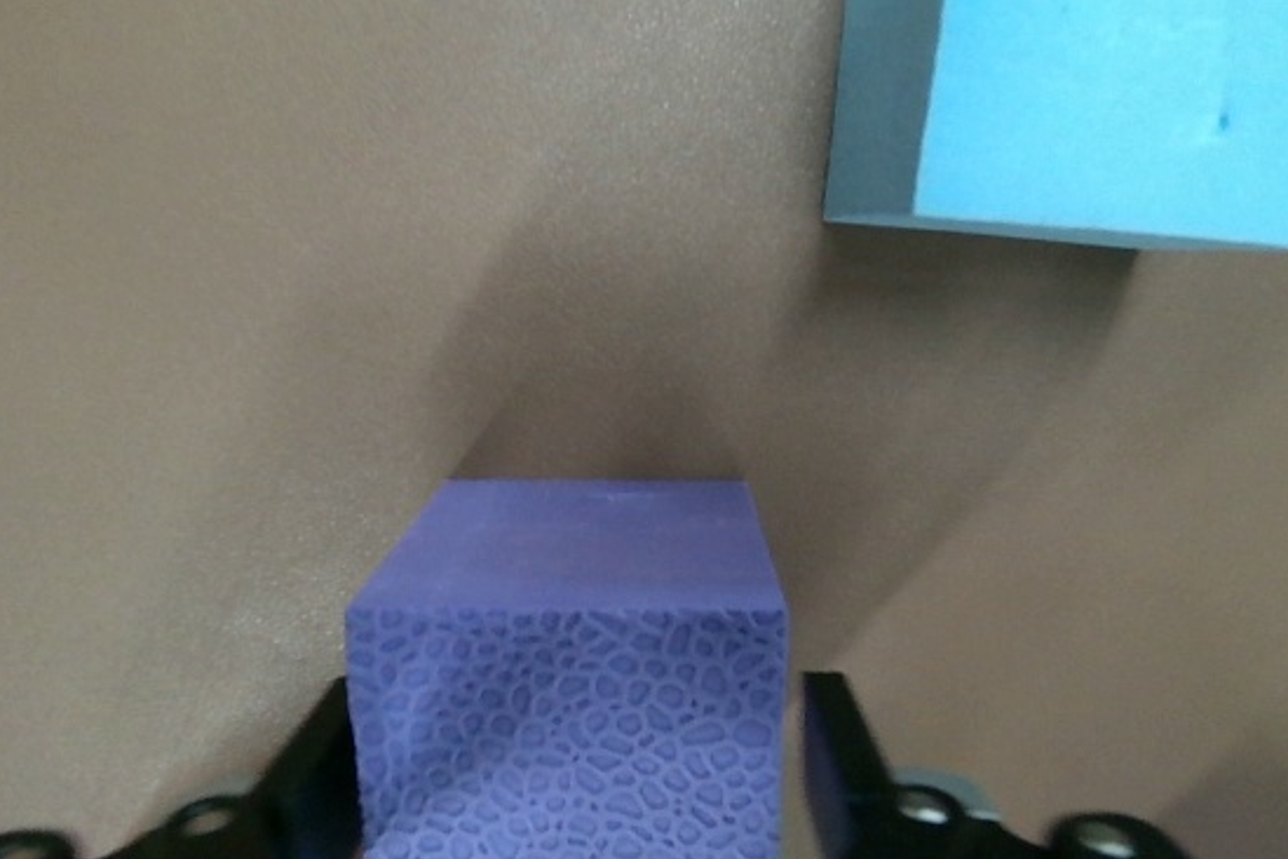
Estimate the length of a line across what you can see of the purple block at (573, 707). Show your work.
True size: about 5.7 cm
Opposite edges: (353, 707), (782, 707)
Size in the image = 782 - 353 = 429 px
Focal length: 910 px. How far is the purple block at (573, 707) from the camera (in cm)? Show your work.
Distance from the camera = focal length * true size / size in the image = 910 * 5.7 / 429 = 12.1 cm
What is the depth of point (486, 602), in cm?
12.0
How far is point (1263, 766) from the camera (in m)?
0.188
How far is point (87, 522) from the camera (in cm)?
18.0
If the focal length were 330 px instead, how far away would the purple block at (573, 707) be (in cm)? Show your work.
Distance from the camera = focal length * true size / size in the image = 330 * 5.7 / 429 = 4.4 cm
